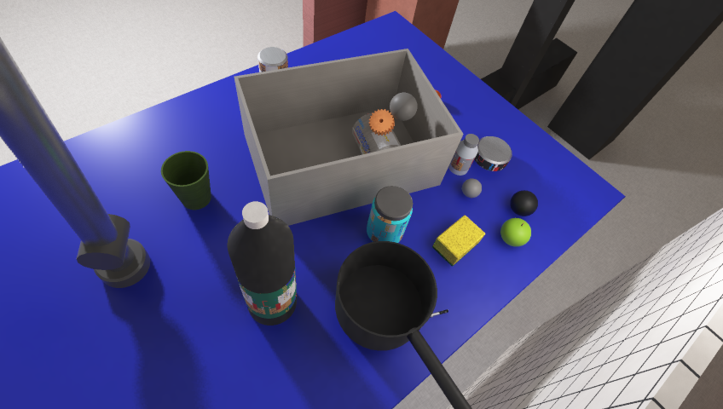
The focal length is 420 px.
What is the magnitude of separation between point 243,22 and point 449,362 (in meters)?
2.250

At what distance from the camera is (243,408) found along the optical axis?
0.669 m

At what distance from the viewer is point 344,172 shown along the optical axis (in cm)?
77.1

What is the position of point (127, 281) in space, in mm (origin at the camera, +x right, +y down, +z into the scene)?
(-407, 134, 735)

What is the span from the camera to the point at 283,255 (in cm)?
55.7

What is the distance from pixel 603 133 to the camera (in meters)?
2.146

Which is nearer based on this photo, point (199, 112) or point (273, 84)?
point (273, 84)

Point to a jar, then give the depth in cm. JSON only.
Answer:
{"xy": [390, 215], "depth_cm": 75.7}

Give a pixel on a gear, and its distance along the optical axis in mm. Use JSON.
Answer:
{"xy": [381, 122], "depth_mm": 901}

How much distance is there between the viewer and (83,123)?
204.9 cm

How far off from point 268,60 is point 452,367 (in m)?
1.288

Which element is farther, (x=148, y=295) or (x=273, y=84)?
(x=273, y=84)

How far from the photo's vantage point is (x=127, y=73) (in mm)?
2258

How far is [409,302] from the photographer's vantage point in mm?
791

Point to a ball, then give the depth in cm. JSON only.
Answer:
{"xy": [523, 203], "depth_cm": 88.9}

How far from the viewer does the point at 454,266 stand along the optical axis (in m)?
0.846

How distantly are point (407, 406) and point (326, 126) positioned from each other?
1.080 metres

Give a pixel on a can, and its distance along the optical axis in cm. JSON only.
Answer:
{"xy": [493, 153], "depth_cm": 97.5}

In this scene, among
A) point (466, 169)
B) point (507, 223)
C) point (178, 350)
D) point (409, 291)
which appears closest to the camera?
point (178, 350)

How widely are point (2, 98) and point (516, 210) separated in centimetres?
84.9

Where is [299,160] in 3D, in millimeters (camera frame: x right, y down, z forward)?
(-138, -98, 943)
